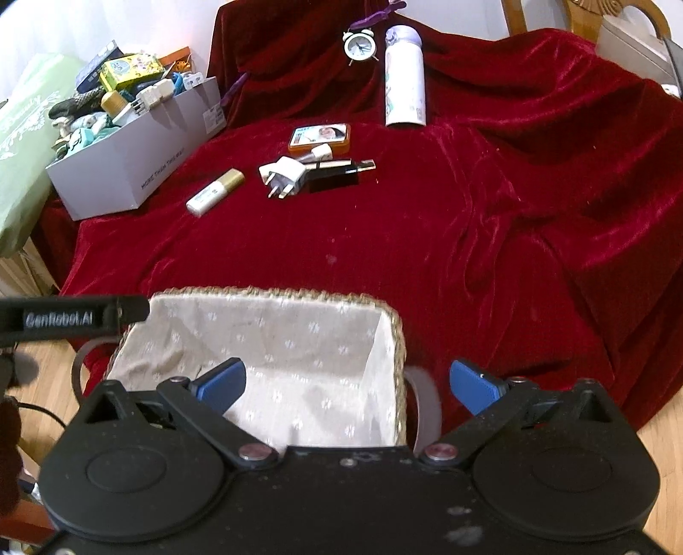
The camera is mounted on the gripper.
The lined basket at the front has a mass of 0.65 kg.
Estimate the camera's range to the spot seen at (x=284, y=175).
approximately 339 millimeters

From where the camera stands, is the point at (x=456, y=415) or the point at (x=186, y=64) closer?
the point at (x=456, y=415)

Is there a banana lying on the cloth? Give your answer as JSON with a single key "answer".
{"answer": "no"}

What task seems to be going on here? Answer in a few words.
Sorting small items into containers

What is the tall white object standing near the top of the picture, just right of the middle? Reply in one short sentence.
It is a white bottle with a lilac cap.

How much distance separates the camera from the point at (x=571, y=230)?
approximately 241 millimeters

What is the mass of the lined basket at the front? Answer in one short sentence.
The lined basket has a mass of 0.65 kg.

